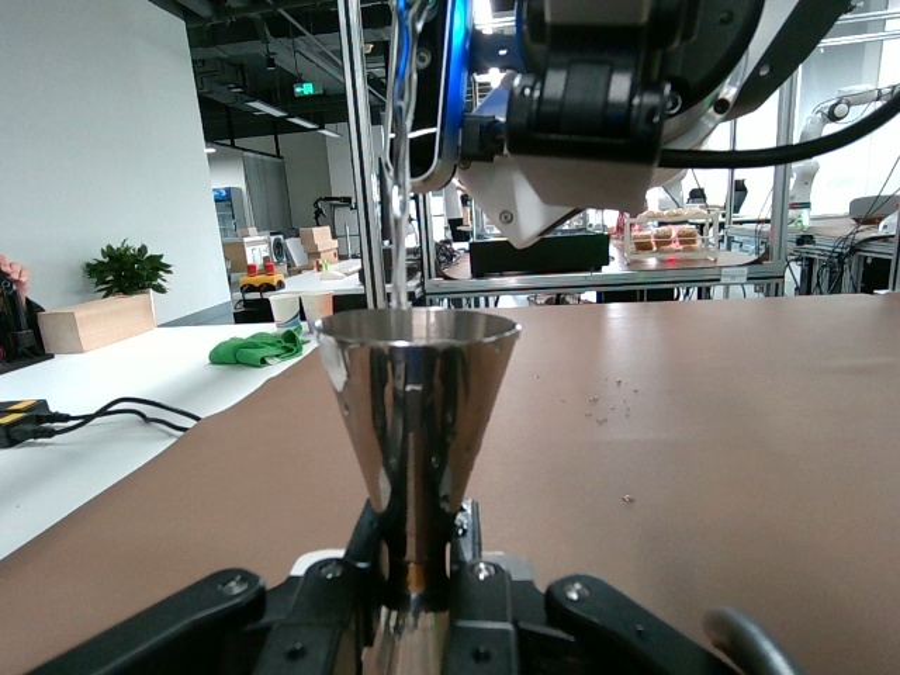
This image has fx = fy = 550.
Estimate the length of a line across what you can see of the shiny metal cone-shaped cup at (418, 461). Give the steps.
Real size ≈ 7.0 cm
Edges: (418, 310), (418, 609)
Size in the image = 609 - 310 = 299 px
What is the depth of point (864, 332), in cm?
86.4
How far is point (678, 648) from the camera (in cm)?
9.4
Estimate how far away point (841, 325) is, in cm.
92.3
